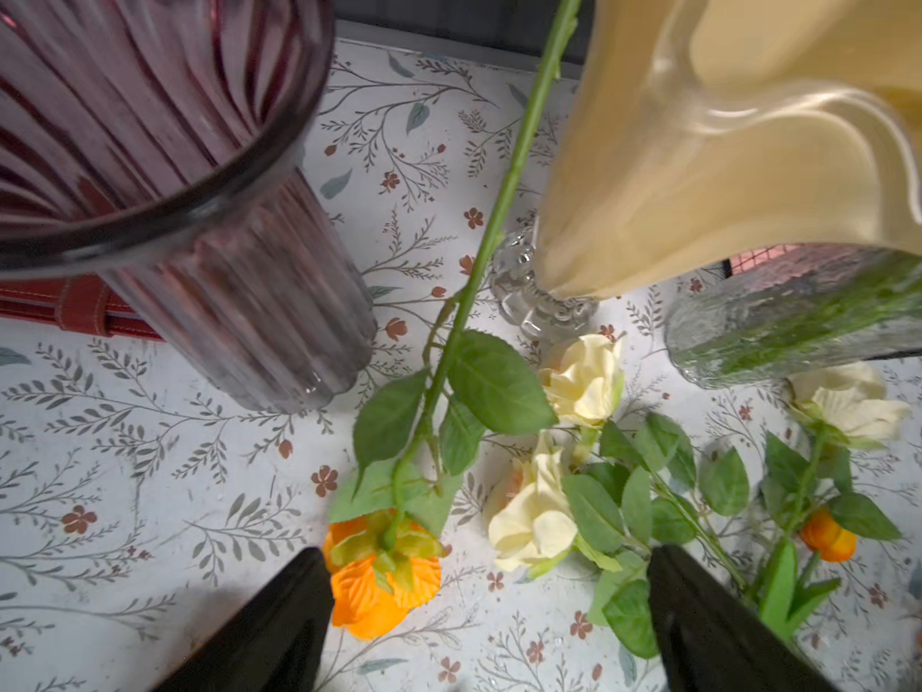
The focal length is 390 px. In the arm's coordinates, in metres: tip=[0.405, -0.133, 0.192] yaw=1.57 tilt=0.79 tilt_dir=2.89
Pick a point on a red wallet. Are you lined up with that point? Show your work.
Red wallet: at (77, 304)
Where the gripper would land if lowered straight down: (432, 513)
Gap right in the image ≈ -0.198 m
Gap up in the image ≈ 0.104 m
Image right, in the arm's axes = (cos(yaw), sin(yaw)) = (cos(1.57), sin(1.57)) = (0.001, 1.000)
Image up, in the arm's axes = (-sin(yaw), cos(yaw)) = (-1.000, 0.001)
Move = gap right * image right + gap up * image up = -0.198 * (0.001, 1.000) + 0.104 * (-1.000, 0.001) = (-0.104, -0.198) m
New position = tip + move = (0.405, -0.133) + (-0.104, -0.198) = (0.301, -0.331) m
Distance to move = sqrt((-0.104)^2 + (-0.198)^2) = 0.224 m
Lined up (within 0.02 m)? 0.224 >= 0.02, so no
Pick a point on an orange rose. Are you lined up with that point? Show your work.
Orange rose: at (826, 537)
Where the gripper would land if lowered straight down: (432, 513)
Gap right in the image ≈ 0.303 m
Gap up in the image ≈ -0.027 m
Image right, in the arm's axes = (cos(yaw), sin(yaw)) = (cos(1.57), sin(1.57)) = (0.001, 1.000)
Image up, in the arm's axes = (-sin(yaw), cos(yaw)) = (-1.000, 0.001)
Move = gap right * image right + gap up * image up = 0.303 * (0.001, 1.000) + (-0.027) * (-1.000, 0.001) = (0.027, 0.303) m
New position = tip + move = (0.405, -0.133) + (0.027, 0.303) = (0.432, 0.170) m
Distance to move = sqrt(0.027^2 + 0.303^2) = 0.304 m
Lined up (within 0.02 m)? 0.304 >= 0.02, so no
